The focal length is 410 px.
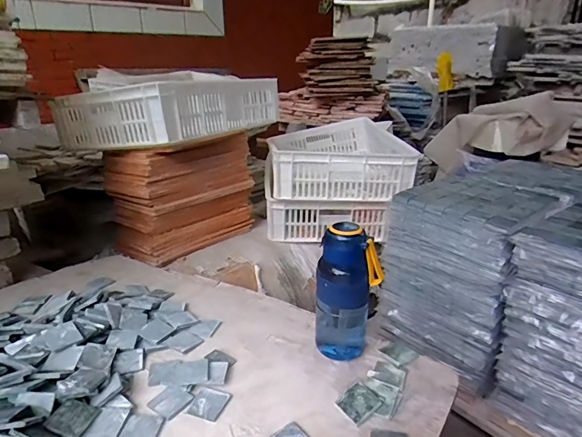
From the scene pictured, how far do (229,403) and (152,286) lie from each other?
413 millimetres

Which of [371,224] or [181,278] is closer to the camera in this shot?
[181,278]

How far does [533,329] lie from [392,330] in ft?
1.276

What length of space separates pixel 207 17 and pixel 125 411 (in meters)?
2.234

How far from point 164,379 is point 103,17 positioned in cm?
194.4

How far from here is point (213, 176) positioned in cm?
110.9

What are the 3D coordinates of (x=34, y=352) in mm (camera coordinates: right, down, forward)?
(-411, 214, 651)

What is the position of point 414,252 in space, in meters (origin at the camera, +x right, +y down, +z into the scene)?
(0.325, 0.091, 1.070)

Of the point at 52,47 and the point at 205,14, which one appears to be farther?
the point at 205,14

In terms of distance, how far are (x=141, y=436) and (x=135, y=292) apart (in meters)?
0.389

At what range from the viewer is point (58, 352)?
65.0 cm

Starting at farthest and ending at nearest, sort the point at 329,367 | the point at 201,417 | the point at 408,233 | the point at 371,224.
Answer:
the point at 371,224
the point at 408,233
the point at 329,367
the point at 201,417

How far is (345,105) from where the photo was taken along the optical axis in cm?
236.8

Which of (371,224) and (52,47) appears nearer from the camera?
(371,224)

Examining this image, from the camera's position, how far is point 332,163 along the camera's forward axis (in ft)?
3.611

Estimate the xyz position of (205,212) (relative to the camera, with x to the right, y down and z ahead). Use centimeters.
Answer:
(-23.9, -1.5, 113.3)

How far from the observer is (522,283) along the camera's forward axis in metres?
0.878

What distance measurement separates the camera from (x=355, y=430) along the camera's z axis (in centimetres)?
54.1

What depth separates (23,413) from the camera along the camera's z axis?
21.22 inches

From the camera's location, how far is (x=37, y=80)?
1.935 meters

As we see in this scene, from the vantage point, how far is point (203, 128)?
3.322 ft

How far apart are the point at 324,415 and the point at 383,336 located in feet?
2.242

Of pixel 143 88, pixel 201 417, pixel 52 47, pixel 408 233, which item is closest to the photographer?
pixel 201 417
